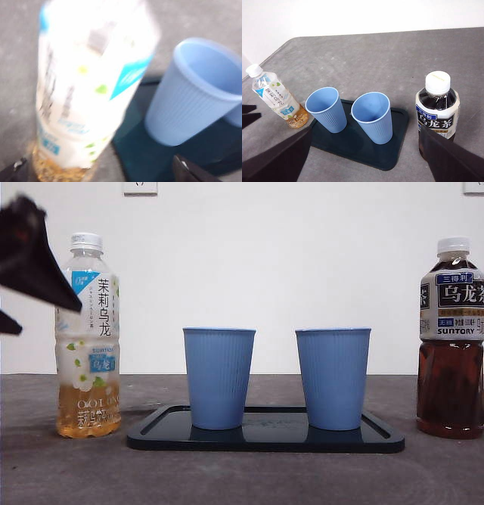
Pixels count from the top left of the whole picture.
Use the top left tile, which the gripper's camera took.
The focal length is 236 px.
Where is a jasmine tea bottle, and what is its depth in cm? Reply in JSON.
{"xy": [83, 85], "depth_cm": 11.8}
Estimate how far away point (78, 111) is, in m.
0.133
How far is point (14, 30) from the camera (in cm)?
36.3
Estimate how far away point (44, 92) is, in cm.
14.0
